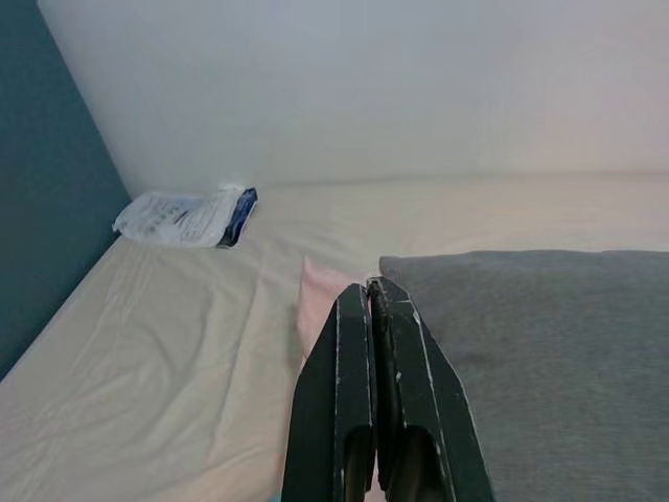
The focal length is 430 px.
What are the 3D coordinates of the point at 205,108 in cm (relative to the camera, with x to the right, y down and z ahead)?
(-26.3, -28.2, 84.2)

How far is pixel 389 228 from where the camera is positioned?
2.569ft

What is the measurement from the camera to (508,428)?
235mm

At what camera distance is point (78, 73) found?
824mm

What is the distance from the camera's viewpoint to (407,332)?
7.9cm

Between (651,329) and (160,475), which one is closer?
(651,329)

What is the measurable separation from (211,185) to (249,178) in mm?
93

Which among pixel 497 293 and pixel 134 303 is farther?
pixel 134 303

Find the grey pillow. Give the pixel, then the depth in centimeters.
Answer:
(544, 346), 25.8 centimeters

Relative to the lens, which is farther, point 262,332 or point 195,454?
point 262,332

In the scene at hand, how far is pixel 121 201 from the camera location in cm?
94.2

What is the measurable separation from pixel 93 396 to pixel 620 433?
0.645 m

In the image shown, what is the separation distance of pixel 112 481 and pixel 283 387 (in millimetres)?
228

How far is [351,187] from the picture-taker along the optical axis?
35.35 inches

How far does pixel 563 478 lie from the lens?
0.212 metres

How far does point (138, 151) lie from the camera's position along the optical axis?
91.5 cm

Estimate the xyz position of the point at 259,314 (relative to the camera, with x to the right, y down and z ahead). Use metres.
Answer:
(-0.123, 0.103, 0.673)

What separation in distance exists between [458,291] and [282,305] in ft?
1.318
